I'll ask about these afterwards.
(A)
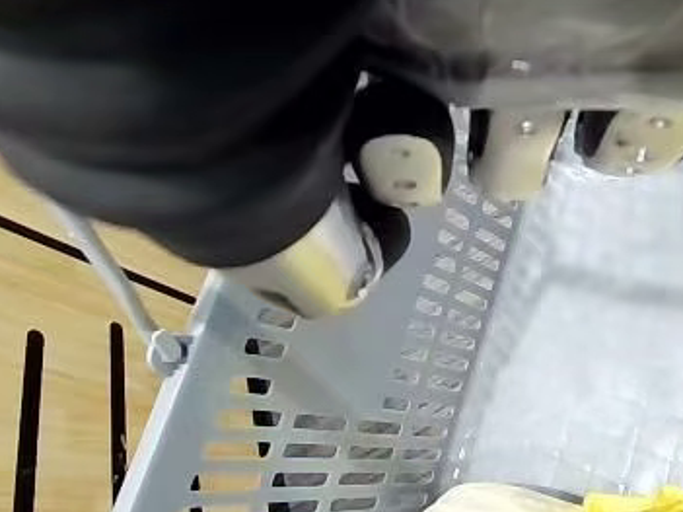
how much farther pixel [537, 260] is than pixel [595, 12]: 0.266 m
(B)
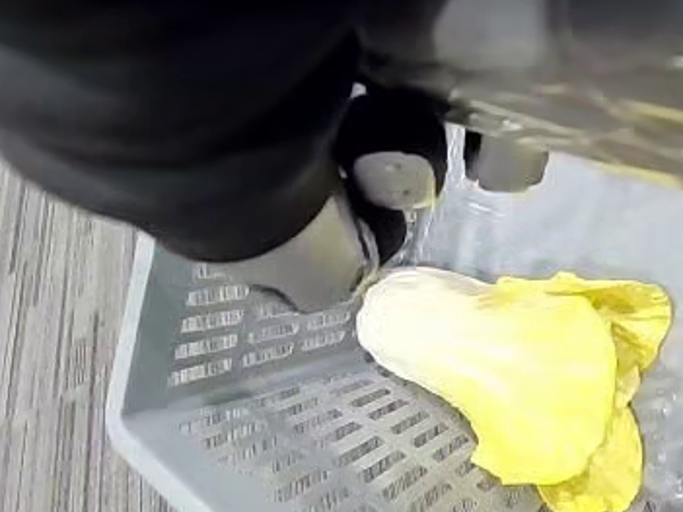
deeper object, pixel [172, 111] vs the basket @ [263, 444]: The basket @ [263, 444]
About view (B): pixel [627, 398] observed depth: 0.309 m
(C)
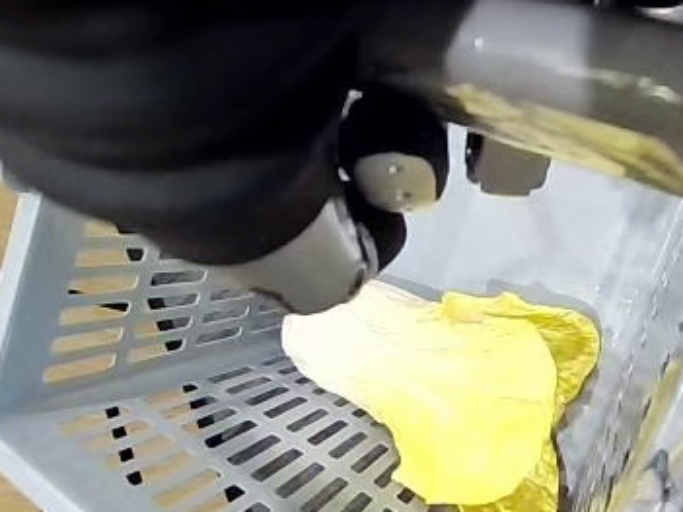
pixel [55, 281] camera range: 0.266 m
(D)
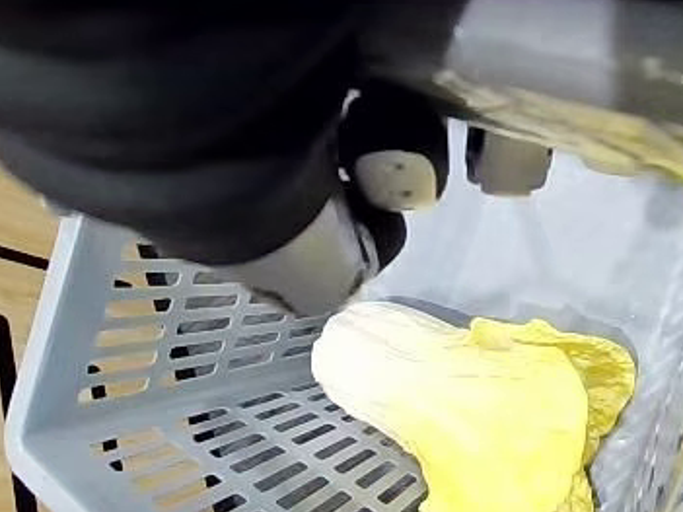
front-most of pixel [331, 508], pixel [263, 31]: Pixel [263, 31]
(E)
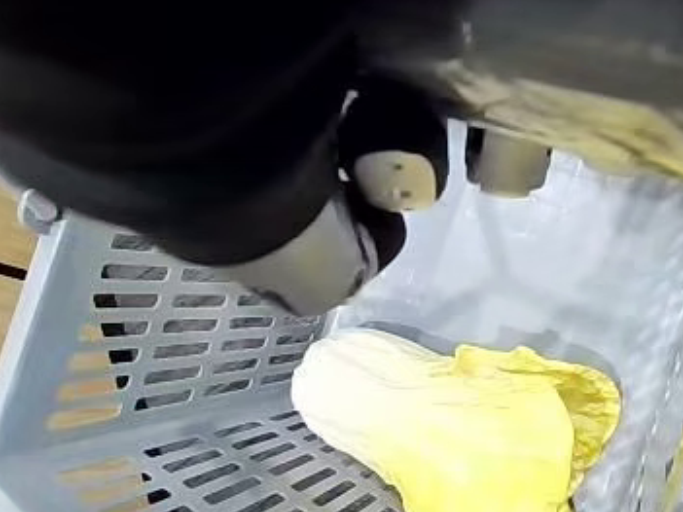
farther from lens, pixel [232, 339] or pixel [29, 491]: Pixel [232, 339]
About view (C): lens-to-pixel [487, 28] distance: 0.057 m
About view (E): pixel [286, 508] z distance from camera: 0.299 m
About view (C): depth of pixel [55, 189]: 0.074 m
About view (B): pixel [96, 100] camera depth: 0.062 m
